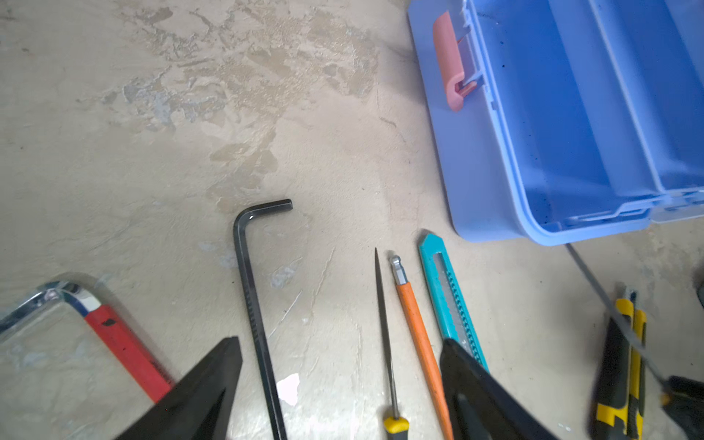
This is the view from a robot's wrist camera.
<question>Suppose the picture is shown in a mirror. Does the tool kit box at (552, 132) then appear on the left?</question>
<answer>yes</answer>
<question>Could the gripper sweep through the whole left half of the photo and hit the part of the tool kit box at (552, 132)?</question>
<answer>no</answer>
